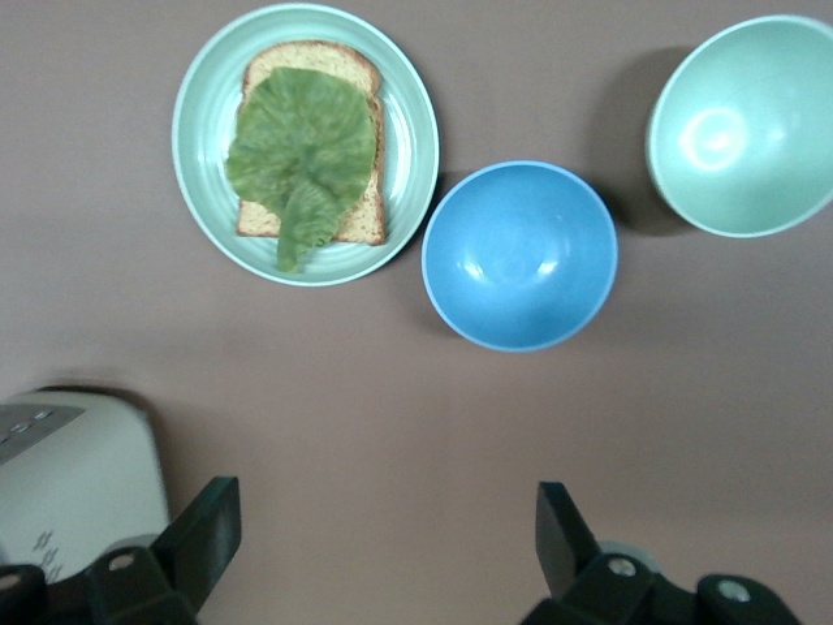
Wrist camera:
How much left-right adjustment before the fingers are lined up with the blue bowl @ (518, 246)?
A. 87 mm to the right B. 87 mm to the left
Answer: A.
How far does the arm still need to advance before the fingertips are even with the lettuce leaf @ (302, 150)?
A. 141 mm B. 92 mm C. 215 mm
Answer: C.
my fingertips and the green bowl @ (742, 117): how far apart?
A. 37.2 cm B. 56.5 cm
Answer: A.
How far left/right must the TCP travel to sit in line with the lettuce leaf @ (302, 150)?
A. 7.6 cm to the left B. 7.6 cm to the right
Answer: A.
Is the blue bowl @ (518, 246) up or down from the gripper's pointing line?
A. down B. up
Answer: B.
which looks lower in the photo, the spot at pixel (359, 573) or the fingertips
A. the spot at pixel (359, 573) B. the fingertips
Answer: A.
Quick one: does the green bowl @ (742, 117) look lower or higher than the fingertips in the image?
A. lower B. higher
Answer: B.
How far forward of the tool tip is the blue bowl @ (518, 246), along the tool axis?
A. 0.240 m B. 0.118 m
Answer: A.
